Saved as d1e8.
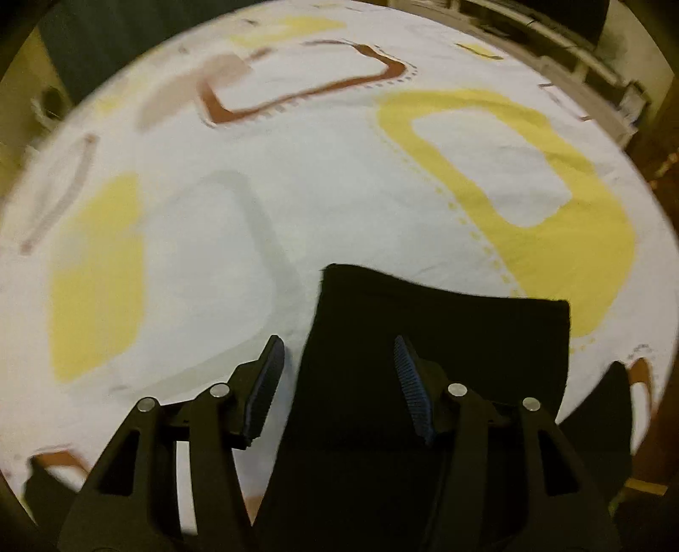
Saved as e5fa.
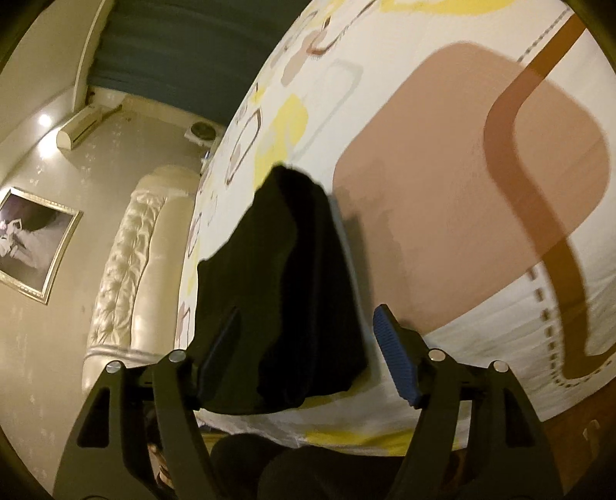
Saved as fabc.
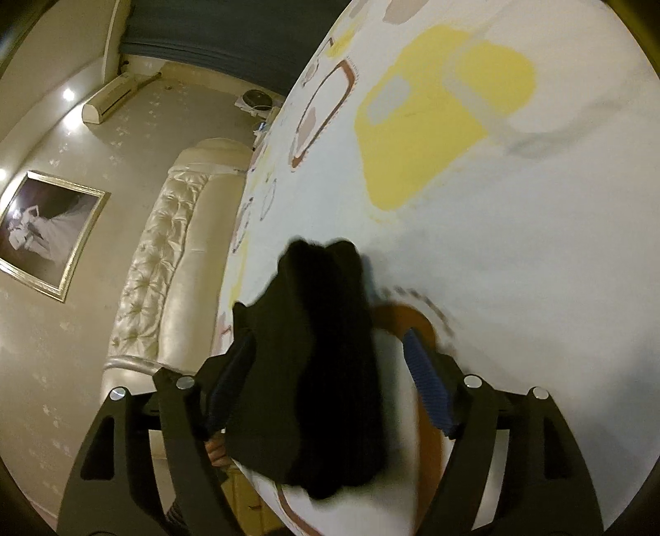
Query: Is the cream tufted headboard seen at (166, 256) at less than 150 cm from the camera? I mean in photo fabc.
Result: yes
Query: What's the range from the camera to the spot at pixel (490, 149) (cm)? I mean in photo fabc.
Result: 11.0
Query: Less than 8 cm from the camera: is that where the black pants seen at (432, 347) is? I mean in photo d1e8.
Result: no
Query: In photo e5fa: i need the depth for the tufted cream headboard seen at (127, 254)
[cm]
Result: 122.9
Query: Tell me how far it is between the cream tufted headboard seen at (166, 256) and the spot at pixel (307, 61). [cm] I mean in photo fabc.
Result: 233.9
